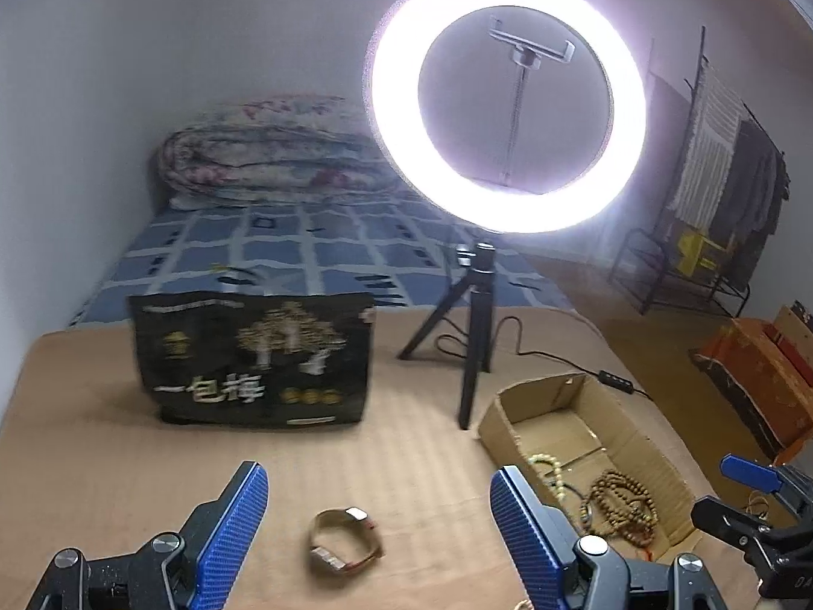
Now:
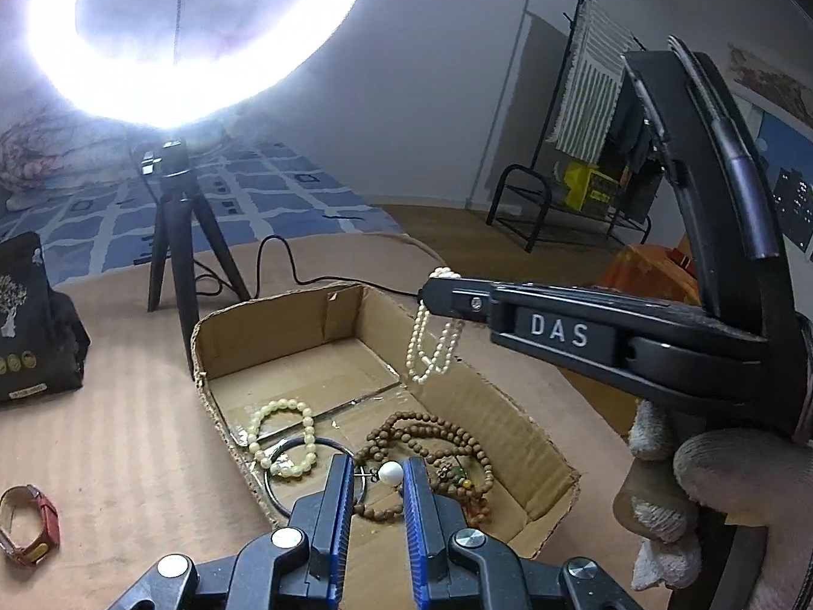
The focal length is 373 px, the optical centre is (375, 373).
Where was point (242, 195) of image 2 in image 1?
[430, 245]
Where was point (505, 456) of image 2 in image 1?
[664, 503]
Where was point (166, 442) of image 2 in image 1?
[459, 478]
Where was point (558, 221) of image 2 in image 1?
[670, 284]
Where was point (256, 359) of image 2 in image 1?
[513, 420]
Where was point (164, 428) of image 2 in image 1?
[454, 466]
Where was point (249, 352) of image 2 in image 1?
[512, 415]
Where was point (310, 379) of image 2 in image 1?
[549, 439]
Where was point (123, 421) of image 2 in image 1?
[417, 458]
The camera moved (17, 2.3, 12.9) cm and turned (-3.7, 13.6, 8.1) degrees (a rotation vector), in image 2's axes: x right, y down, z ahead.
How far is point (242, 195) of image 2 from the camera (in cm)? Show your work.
Same point in image 1: (430, 245)
Lens distortion: too large to triangulate
Depth by eye ≈ 70.8 cm
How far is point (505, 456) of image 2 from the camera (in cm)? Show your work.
Same point in image 1: (664, 503)
Lens distortion: too large to triangulate
Depth by eye ≈ 26.3 cm
